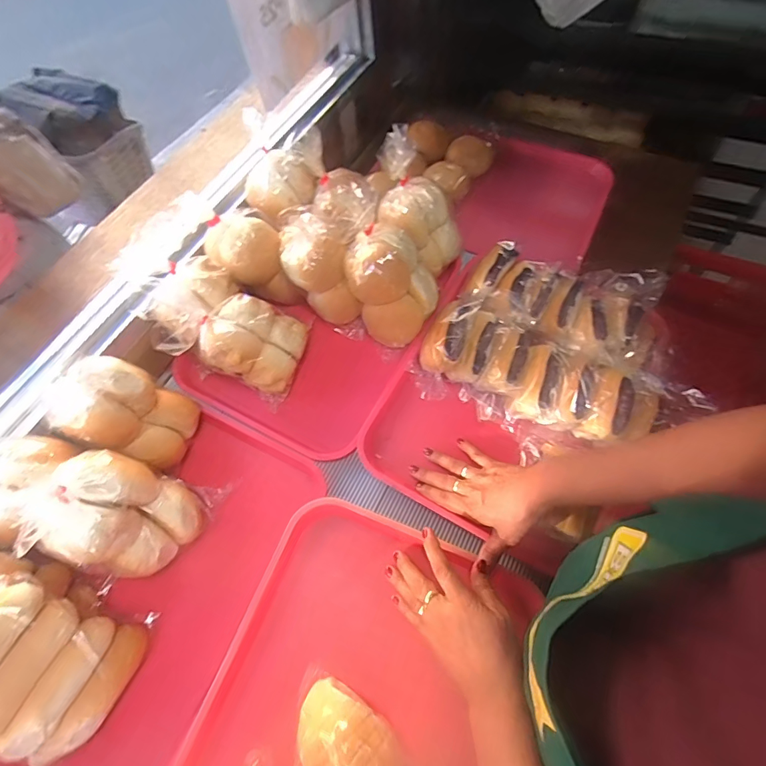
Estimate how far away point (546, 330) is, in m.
0.554
